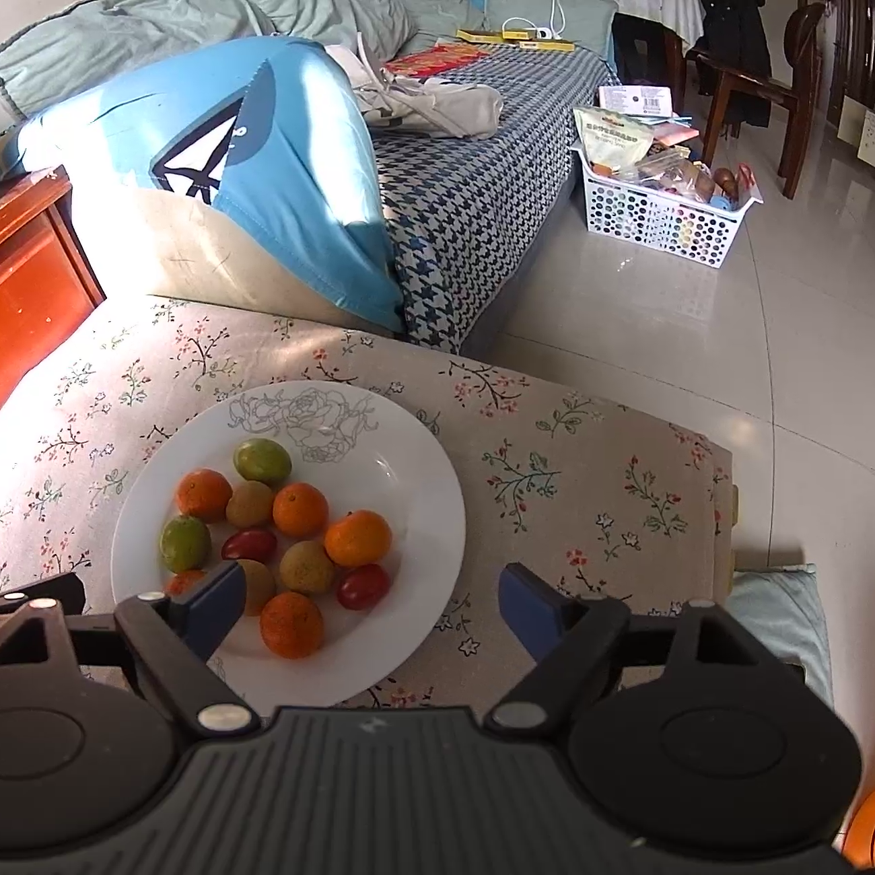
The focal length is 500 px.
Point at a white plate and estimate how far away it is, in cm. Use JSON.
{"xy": [353, 445], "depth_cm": 29.5}
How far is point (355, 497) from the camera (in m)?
0.278
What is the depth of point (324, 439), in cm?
30.2
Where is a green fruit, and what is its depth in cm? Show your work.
Pixel: (185, 536)
Opposite edges: (177, 516), (192, 569)
Span in pixels = sqrt((192 - 177)^2 + (569 - 516)^2) = 55 px
True span ≈ 2.9 cm
Depth = focal length * true span / span in pixels = 500 * 2.9 / 55 = 26.4 cm
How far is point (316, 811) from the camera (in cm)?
4.1
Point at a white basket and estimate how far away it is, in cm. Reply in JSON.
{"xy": [698, 232], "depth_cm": 83.7}
